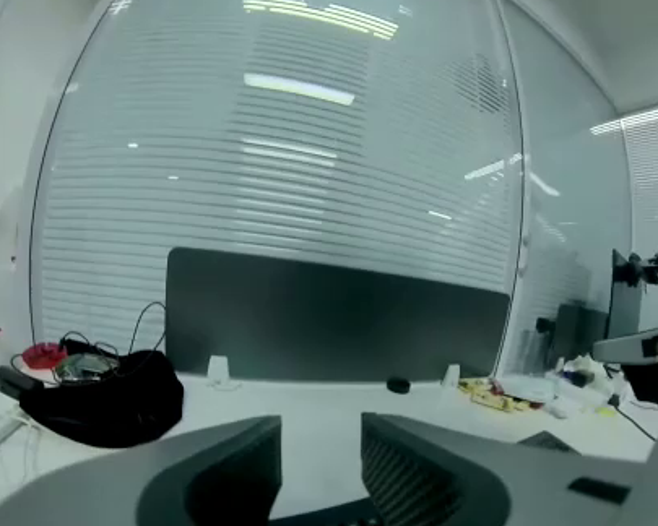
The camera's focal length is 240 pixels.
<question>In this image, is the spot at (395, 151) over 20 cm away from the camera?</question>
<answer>Yes.</answer>
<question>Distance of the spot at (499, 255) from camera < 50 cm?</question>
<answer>No.</answer>
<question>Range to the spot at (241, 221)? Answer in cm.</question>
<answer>45.9 cm.</answer>
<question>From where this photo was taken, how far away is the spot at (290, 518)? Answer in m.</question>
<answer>0.158 m.</answer>
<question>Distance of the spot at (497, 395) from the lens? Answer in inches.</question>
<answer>18.7 in.</answer>
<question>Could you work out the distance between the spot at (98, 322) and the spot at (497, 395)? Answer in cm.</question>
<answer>91.4 cm.</answer>
